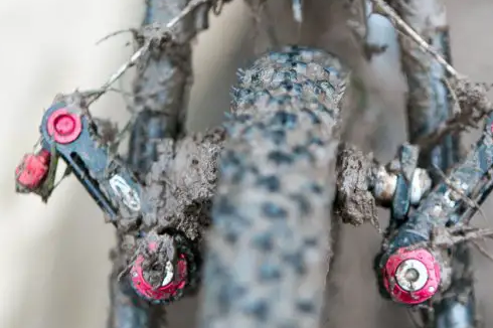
For the red brake bolt near x=166, y=285, the width is 18 mm.
The longest side of the metal brake hardware near x=108, y=194 is approximately 72 mm.
Straight-line distance, the metal brake hardware near x=108, y=194 to the red brake bolt near x=166, y=285: 35 mm.
